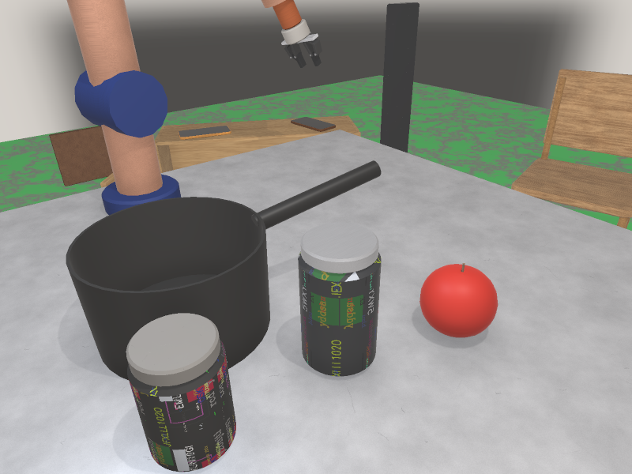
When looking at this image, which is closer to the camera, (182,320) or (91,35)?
(182,320)

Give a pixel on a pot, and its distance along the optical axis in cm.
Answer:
(185, 257), 61.1 cm

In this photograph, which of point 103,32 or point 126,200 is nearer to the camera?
point 103,32

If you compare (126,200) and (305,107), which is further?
(305,107)

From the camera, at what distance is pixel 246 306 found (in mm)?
468

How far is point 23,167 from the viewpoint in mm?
3493

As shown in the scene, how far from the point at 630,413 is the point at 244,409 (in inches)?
13.82

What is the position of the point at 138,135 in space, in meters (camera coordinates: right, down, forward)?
(-0.275, -0.157, 0.724)

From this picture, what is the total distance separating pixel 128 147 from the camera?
0.741 m

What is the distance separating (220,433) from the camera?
0.375 m

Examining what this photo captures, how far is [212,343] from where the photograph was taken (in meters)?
0.351

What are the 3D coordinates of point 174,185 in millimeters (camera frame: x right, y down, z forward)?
(-248, -90, 816)

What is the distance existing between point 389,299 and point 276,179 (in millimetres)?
429

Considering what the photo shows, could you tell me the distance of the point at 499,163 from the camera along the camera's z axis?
336.9 cm

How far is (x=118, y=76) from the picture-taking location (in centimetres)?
68.2

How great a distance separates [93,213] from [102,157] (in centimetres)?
269.8

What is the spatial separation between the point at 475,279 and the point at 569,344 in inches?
5.16

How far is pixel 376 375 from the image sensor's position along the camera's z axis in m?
0.468
